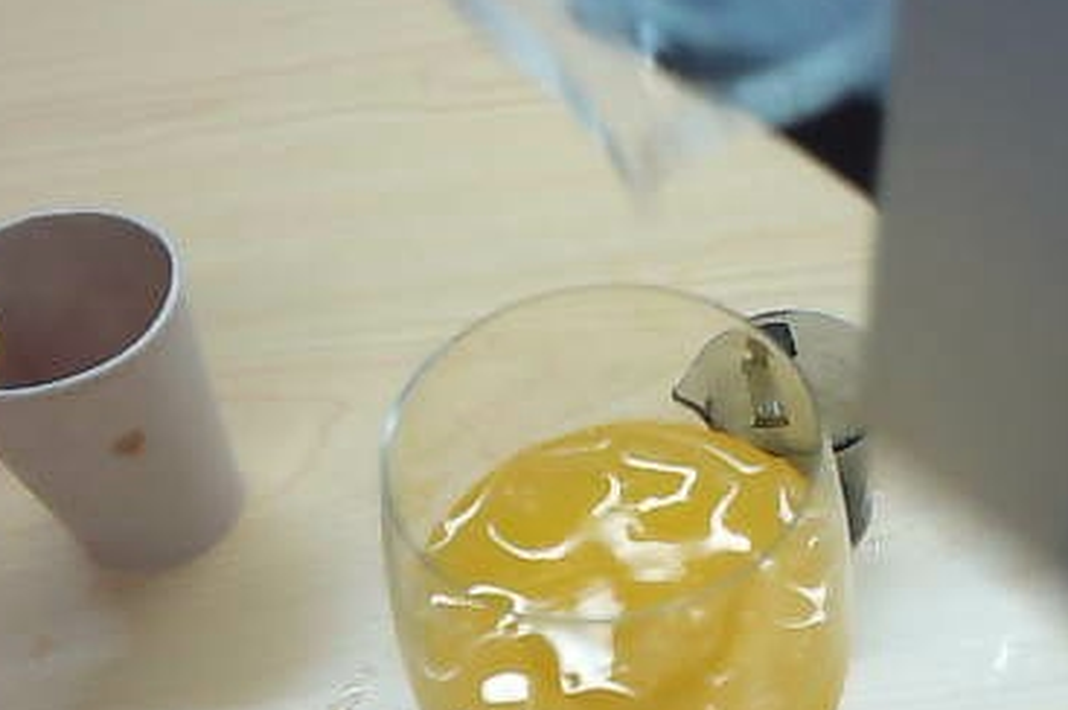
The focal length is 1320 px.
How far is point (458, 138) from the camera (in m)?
0.549
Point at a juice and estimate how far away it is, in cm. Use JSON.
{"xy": [630, 635], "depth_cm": 20.1}
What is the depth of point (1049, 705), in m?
0.388
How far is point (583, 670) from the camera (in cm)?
20.2
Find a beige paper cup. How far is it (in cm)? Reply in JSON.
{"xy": [100, 408], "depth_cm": 35.7}
